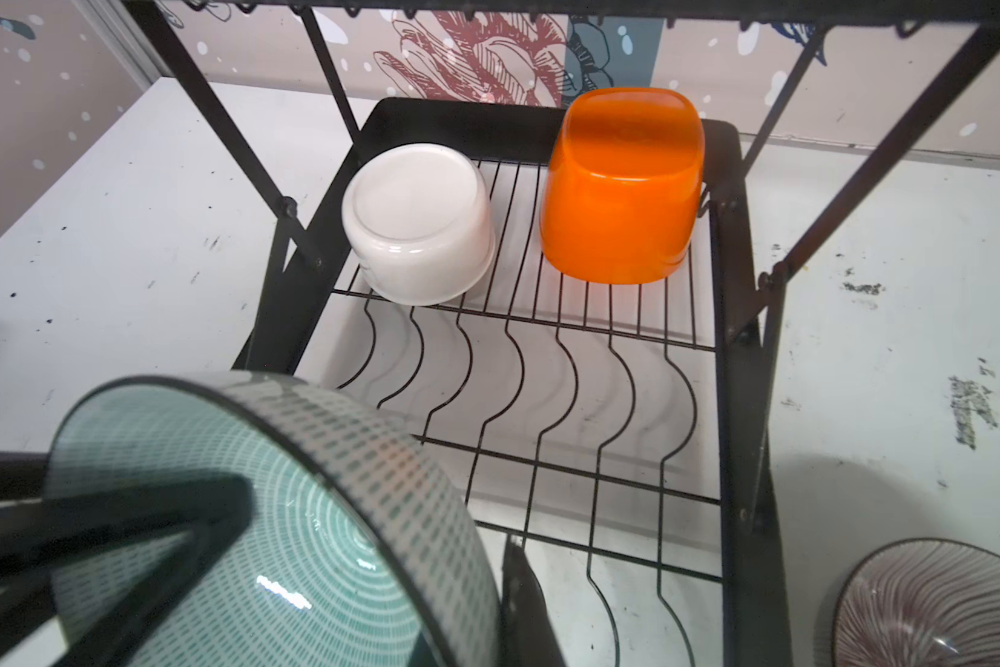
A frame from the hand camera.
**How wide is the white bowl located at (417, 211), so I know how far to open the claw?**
94 mm

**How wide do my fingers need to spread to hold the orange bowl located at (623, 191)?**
92 mm

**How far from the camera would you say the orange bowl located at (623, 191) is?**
238 mm

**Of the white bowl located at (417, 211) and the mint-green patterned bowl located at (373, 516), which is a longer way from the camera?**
the white bowl

